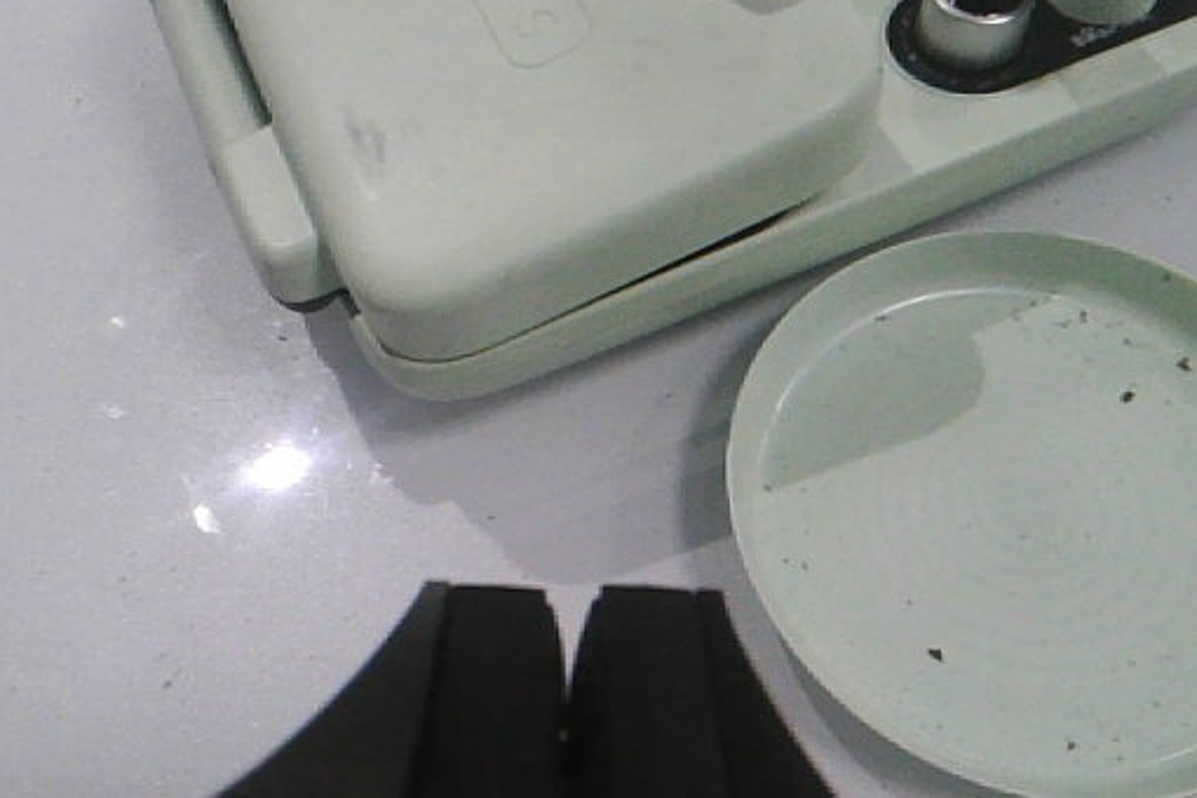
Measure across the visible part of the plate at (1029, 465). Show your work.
Physical span ≈ 18.1 cm
Edges: (1025, 235), (1025, 794)
Span in pixels = 794 − 235 = 559 px
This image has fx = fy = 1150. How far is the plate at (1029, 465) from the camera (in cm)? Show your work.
Distance = focal length × physical span ÷ span in pixels = 1150 × 18.1 ÷ 559 = 37.2 cm
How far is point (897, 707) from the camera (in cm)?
33.3
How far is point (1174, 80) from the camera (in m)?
0.37
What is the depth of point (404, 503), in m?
0.38
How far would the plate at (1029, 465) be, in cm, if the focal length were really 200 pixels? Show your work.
Distance = focal length × physical span ÷ span in pixels = 200 × 18.1 ÷ 559 = 6.5 cm
